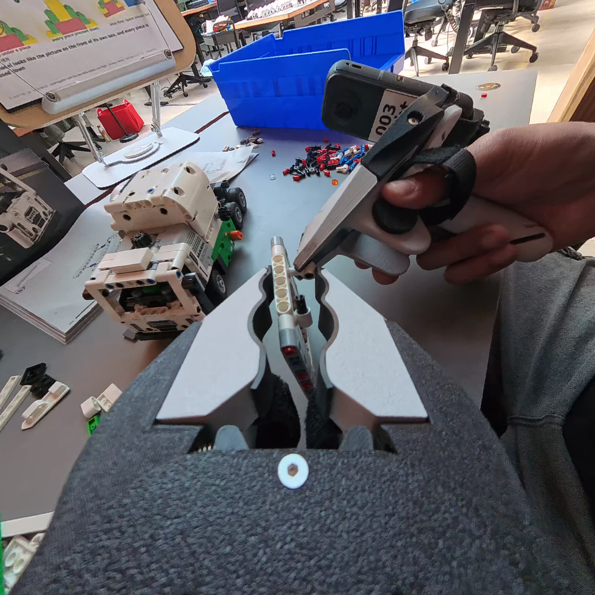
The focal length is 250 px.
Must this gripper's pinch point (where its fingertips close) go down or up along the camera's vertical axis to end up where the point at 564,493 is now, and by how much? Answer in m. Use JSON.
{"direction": "down", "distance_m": 0.202}

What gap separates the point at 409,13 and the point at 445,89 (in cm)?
330.2

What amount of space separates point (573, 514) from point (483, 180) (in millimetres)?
311

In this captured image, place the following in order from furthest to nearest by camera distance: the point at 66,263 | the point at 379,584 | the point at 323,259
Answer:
the point at 66,263 → the point at 323,259 → the point at 379,584

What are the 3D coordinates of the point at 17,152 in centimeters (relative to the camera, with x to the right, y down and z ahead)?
(-34.9, -18.1, 31.1)

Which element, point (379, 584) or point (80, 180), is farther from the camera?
point (80, 180)

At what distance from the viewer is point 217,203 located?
0.240m

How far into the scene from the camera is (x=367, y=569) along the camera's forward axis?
0.127 ft

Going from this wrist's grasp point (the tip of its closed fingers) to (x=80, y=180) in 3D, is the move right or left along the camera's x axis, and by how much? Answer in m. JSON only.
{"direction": "left", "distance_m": 0.441}

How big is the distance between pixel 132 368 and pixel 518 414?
0.446 meters

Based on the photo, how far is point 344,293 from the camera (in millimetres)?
112

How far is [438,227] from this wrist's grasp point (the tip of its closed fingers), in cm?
10.3

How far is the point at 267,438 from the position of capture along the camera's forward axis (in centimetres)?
15.5

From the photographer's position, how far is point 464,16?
1866 millimetres

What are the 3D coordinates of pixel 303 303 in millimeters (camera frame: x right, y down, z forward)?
(3, 3, 132)

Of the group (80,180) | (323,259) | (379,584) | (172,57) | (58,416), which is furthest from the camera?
(80,180)

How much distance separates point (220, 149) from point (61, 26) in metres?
0.245

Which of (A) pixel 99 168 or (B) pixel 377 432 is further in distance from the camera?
(A) pixel 99 168

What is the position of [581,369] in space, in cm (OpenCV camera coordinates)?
(31.2, 7.9, 27.4)

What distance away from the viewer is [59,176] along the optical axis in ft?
5.171

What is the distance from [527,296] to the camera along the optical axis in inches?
13.53

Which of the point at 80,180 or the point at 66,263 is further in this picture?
the point at 80,180

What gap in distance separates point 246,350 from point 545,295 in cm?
43.1

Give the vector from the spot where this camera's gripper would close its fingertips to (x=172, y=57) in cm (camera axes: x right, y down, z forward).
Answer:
(-21.1, -39.1, 26.9)

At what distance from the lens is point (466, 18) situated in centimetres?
186.8

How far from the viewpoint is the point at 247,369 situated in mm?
76

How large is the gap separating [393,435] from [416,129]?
14.9cm
